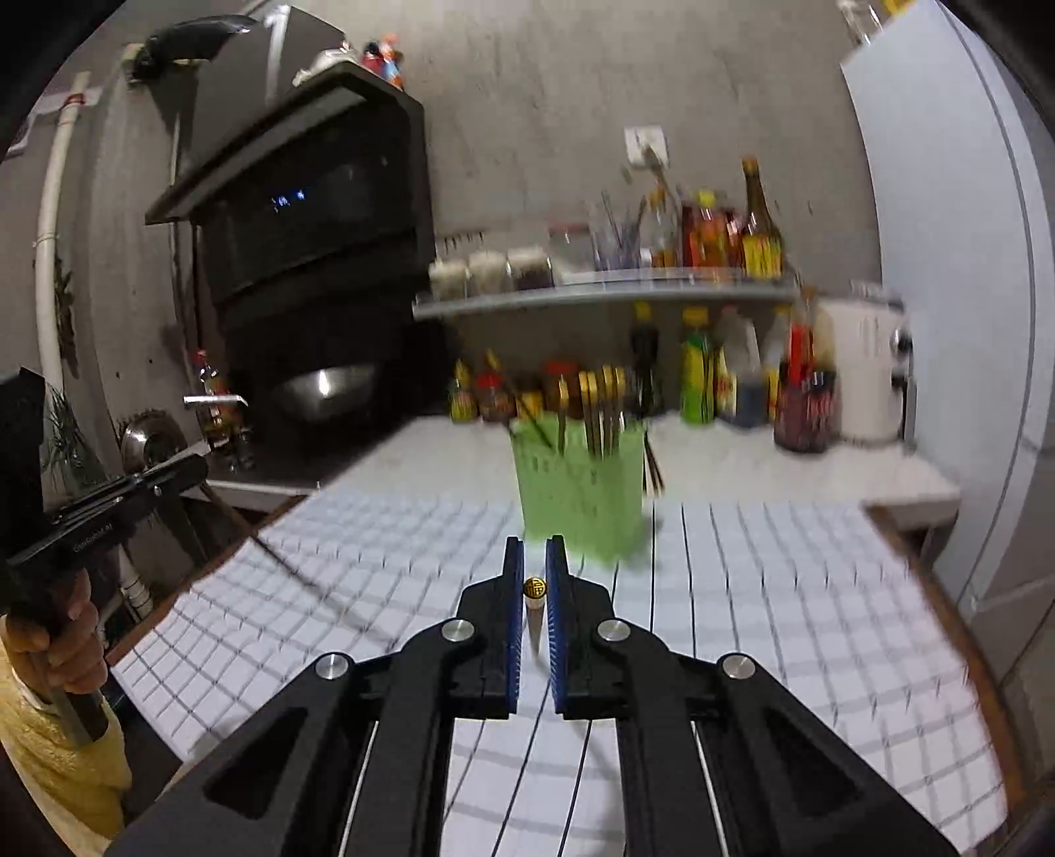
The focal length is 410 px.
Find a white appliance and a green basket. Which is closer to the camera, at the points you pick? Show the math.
White appliance: at (855, 328), depth ≈ 54.2 cm
Green basket: at (584, 498), depth ≈ 42.6 cm
Depths: 42.6 < 54.2
Answer: green basket
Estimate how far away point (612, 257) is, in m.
0.728
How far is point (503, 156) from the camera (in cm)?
75.7
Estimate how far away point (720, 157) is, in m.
0.647
